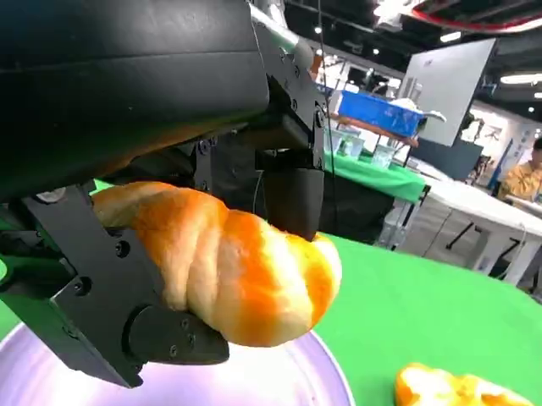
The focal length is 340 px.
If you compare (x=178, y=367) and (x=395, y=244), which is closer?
(x=178, y=367)

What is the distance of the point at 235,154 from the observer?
2.766 feet

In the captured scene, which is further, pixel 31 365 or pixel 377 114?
pixel 377 114

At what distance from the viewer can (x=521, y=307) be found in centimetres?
47.4

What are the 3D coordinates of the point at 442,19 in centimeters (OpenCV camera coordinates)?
(222.4, -248.6, 439.7)

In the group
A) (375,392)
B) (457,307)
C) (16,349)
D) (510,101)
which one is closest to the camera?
(16,349)

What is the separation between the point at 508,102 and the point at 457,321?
5141 mm

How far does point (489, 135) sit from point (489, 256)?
4212 mm

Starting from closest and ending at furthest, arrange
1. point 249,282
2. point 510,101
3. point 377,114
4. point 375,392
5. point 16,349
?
point 249,282, point 16,349, point 375,392, point 377,114, point 510,101

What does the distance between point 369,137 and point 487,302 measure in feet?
2.126

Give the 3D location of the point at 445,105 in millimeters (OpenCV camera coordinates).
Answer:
(635, -372, 1235)

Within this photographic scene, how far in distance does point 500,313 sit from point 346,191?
506 mm

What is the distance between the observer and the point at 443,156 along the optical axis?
1.623 meters

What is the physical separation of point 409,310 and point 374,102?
713mm

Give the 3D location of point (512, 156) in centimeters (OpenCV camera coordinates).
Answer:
(324.6, -66.5, 451.7)

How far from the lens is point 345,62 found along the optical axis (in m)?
4.564

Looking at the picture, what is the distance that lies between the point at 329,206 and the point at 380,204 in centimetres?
14.4

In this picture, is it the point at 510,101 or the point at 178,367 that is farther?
the point at 510,101

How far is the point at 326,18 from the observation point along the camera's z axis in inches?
178.15

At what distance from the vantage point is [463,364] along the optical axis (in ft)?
0.993

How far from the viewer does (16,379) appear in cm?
16.7

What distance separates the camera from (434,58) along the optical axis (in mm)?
1388

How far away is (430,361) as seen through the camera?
294 millimetres
